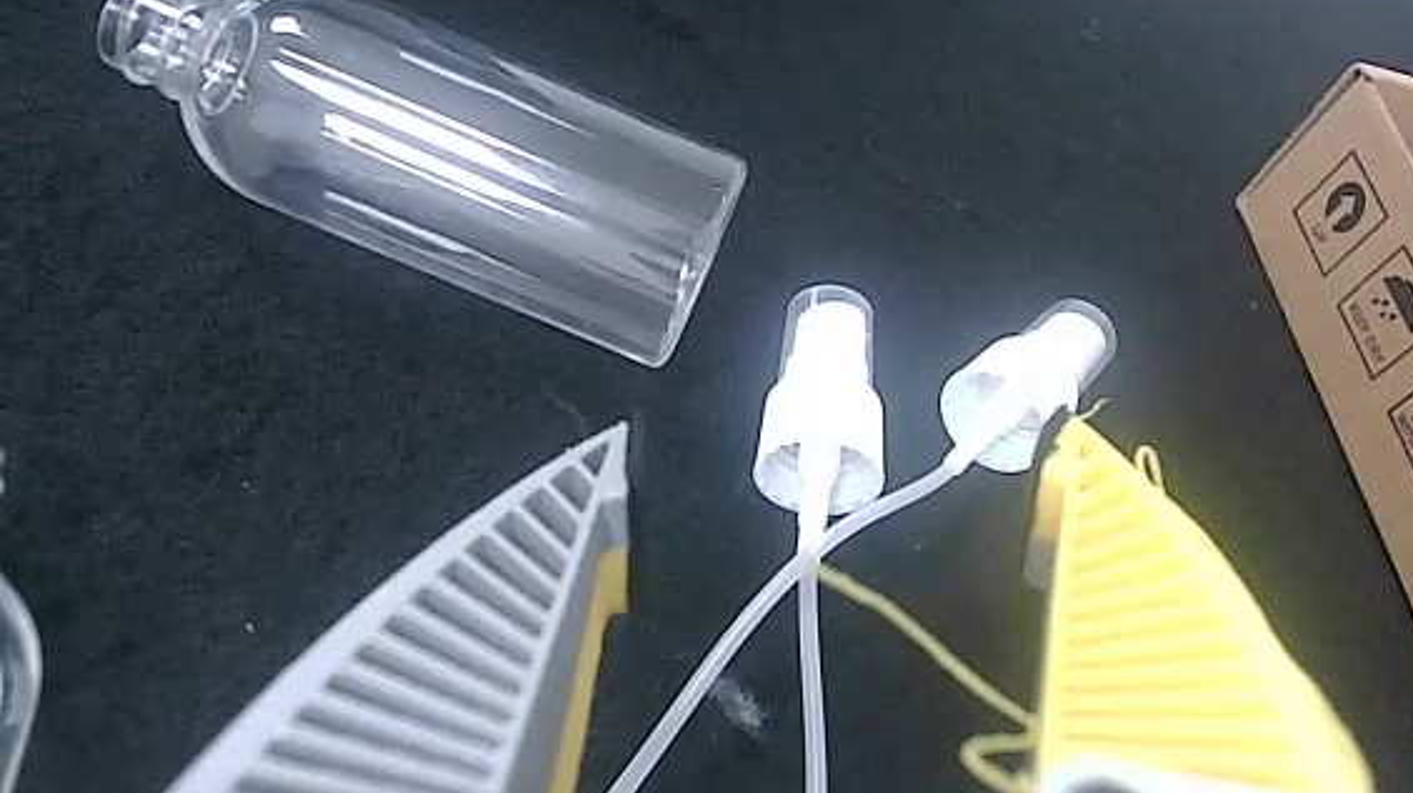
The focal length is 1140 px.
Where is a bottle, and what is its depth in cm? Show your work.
Pixel: (341, 111)
Edge pixels: (104, 10), (709, 269)
Span in the image = sqrt((709 - 104)^2 + (269 - 10)^2) = 658 px
Physical span: about 12.2 cm
Depth = focal length * physical span / span in the image = 1140 * 12.2 / 658 = 21.1 cm
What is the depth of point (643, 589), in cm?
19.9
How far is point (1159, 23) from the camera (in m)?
0.381
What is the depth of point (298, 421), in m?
0.198
